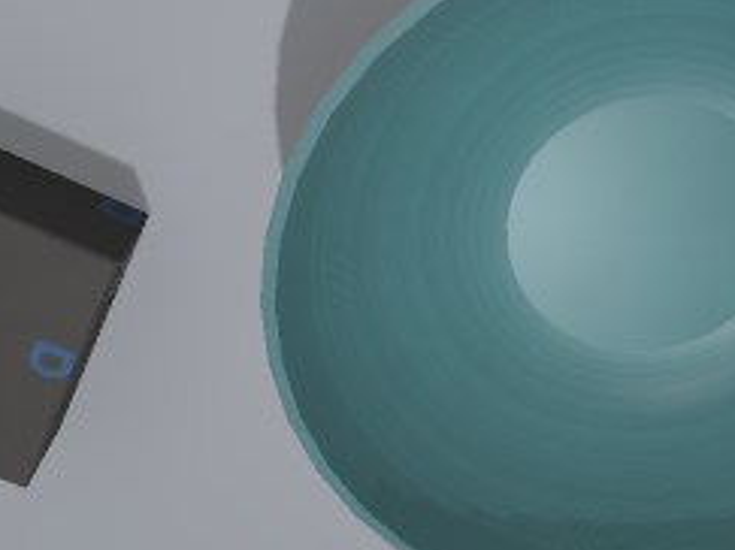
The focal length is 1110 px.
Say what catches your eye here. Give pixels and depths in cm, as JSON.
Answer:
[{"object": "bowl", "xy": [676, 261], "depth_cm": 27.2}]

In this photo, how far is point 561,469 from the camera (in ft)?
0.94

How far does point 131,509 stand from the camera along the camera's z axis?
331mm

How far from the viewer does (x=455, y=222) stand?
0.889ft

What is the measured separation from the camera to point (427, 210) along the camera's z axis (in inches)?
10.46

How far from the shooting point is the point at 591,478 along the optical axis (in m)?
0.29
